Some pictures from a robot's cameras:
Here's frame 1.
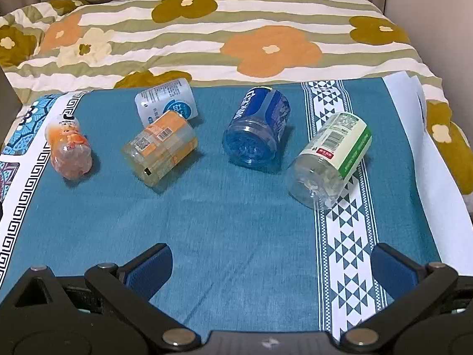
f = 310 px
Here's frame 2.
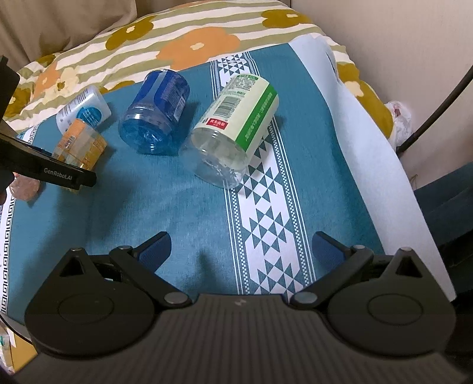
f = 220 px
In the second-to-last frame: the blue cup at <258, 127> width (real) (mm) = 67
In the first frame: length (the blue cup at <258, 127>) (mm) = 105
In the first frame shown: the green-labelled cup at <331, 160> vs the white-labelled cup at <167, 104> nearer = green-labelled cup
